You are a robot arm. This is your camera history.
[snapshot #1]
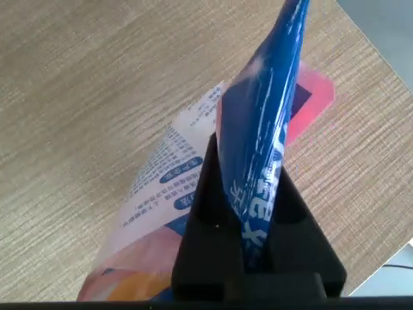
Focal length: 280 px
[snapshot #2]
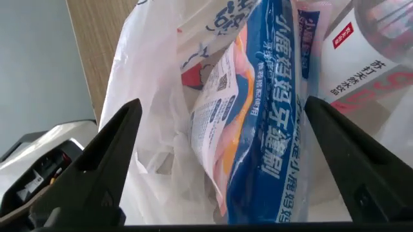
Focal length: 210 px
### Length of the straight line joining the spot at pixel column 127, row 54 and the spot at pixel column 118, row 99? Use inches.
About 1.3 inches

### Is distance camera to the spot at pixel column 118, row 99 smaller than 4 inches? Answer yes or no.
No

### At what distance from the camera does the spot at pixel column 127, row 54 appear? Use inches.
About 6.2 inches

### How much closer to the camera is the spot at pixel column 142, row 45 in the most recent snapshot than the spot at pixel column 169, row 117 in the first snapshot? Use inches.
1.3 inches

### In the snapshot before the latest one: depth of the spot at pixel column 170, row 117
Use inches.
About 7.8 inches

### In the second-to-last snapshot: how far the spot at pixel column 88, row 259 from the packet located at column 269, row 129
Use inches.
About 6.7 inches

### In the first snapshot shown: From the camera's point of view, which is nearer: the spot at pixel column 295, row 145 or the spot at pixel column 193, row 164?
The spot at pixel column 193, row 164

